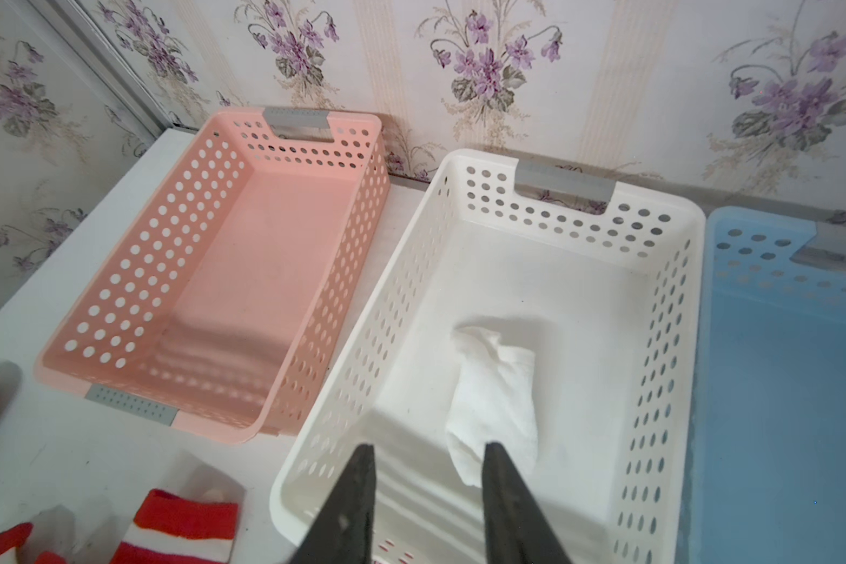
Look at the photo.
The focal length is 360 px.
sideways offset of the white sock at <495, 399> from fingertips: right by 5.2 cm
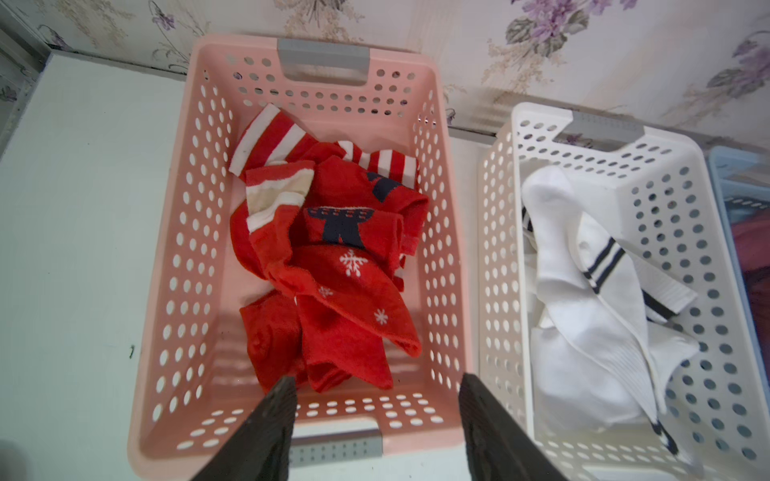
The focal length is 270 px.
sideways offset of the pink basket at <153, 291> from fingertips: left by 14.4 cm
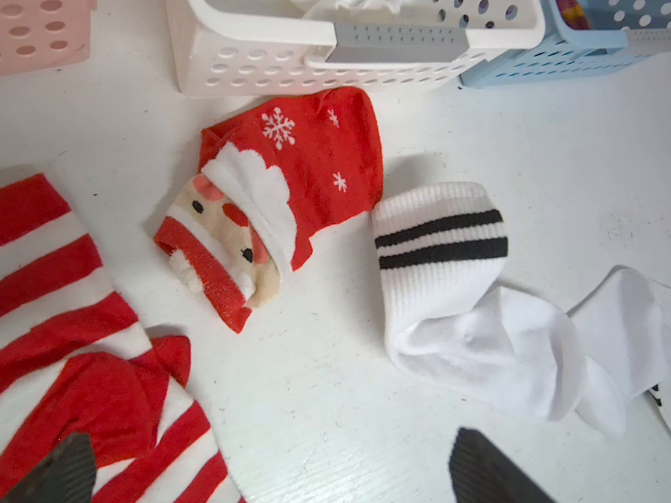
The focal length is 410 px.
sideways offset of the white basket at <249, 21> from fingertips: left by 1.1 cm
